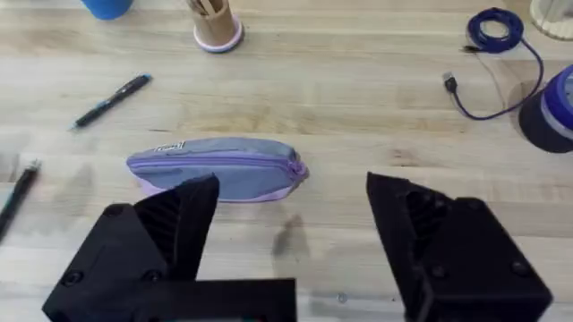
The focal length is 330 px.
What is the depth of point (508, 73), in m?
0.51
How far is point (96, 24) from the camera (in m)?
0.57
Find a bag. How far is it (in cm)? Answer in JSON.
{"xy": [217, 168], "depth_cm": 38.4}
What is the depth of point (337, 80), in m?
0.52
